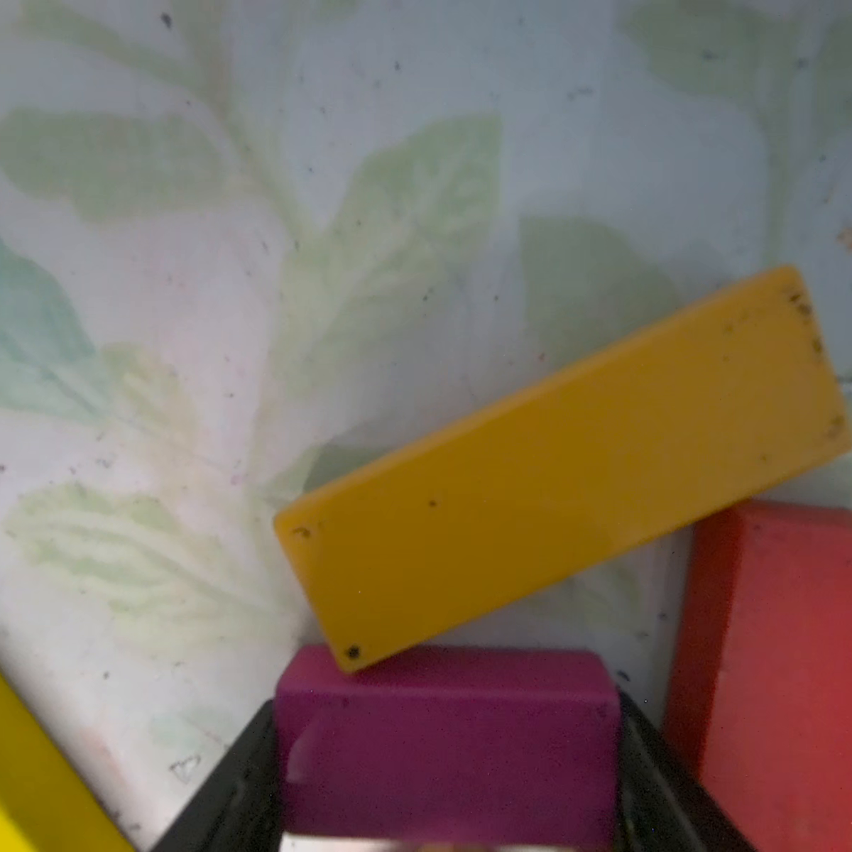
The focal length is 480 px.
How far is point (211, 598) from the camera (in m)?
0.099
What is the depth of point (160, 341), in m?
0.092
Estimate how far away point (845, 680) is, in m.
0.079
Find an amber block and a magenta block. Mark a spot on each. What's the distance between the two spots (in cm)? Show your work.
Amber block: at (562, 472), depth ≈ 7.6 cm
Magenta block: at (449, 745), depth ≈ 8.0 cm
Difference across the image ≈ 4.7 cm
Depth difference = 8.0 - 7.6 = 0.4 cm
Distance = √(difference across the image² + depth difference²) = √(4.7² + 0.4²) = 4.7 cm
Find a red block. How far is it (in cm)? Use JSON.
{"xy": [792, 650], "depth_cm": 7.9}
